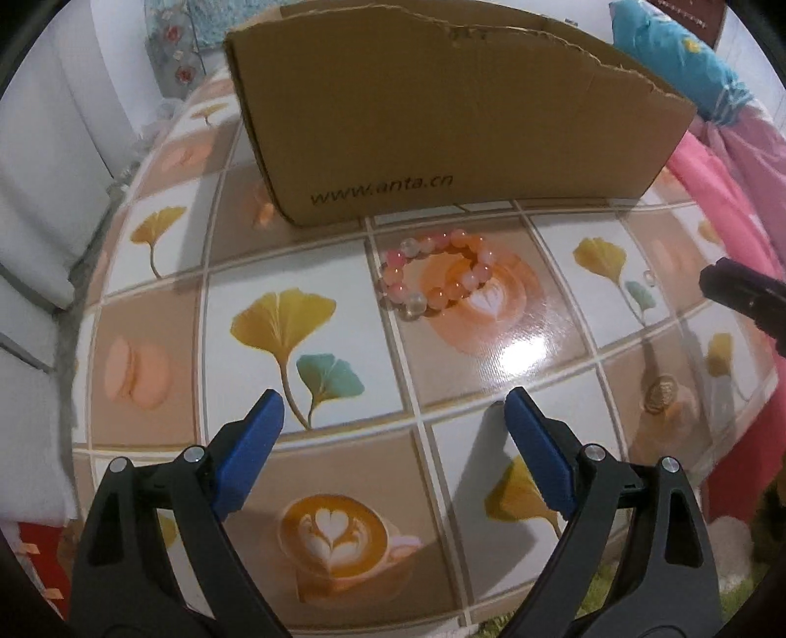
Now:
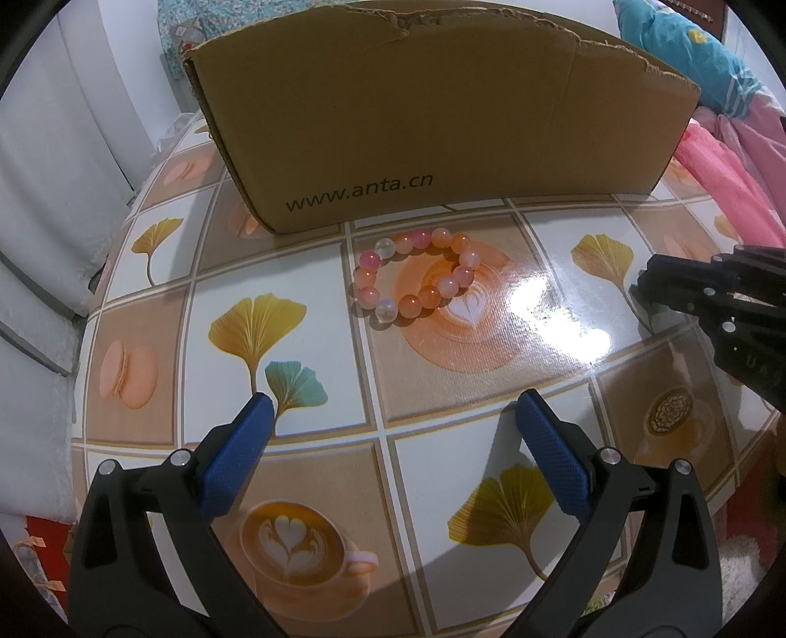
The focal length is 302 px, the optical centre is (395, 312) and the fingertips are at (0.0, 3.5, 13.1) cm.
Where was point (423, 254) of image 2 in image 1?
[443, 252]
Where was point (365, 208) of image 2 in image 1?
[386, 204]
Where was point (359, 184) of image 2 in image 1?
[384, 181]
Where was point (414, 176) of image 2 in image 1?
[436, 176]
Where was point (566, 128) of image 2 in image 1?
[579, 141]
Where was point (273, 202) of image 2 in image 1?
[298, 195]
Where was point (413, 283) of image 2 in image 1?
[438, 279]
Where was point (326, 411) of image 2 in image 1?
[363, 400]
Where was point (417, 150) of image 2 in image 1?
[446, 153]
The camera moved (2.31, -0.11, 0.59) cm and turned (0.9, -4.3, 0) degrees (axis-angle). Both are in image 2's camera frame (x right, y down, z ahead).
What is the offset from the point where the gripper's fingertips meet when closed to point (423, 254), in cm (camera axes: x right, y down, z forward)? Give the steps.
In image 1: (443, 252)
Lens distortion: small
Corrected for the turn = (443, 252) rotated by (-0.9, 4.3, 0) degrees = (466, 256)
Disparity in x = 466 − 423 = 43 px
Pixels from centre = 466 − 395 = 71 px
Depth = (focal length × move right − pixels from centre × move ahead) / disparity = (302 × 2.31 − 71 × 0.59) / 43 = (697.62 − 41.89) / 43 = 655.73 / 43 = 15.2 cm
Right of the camera = (x − centre x) × depth / focal length = (423 − 395) × 15.2 / 302 = 1.4 cm
Down from the camera = (y − centre y) × depth / focal length = (254 − 312) × 15.2 / 302 = -2.9 cm
Offset = (right, down, depth) − fingertips = (1.4, -2.9, 15.2) − (0.0, 3.5, 13.1) = (1.4, -6.4, 2.1) cm
Is that point where the fingertips would close? no
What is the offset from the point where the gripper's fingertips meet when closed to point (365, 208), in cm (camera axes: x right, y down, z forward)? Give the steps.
In image 1: (386, 204)
Lens distortion: small
Corrected for the turn = (386, 204) rotated by (-0.9, 4.3, 0) degrees = (409, 209)
Disparity in x = 409 − 365 = 44 px
Pixels from centre = 409 − 395 = 14 px
Depth = (focal length × move right − pixels from centre × move ahead) / disparity = (302 × 2.31 − 14 × 0.59) / 44 = (697.62 − 8.26) / 44 = 689.36 / 44 = 15.7 cm
Right of the camera ≈ -1.6 cm
Down from the camera ≈ -5.7 cm
Offset = (right, down, depth) − fingertips = (-1.6, -5.7, 15.7) − (0.0, 3.5, 13.1) = (-1.6, -9.2, 2.6) cm
Is that point where the fingertips would close? no
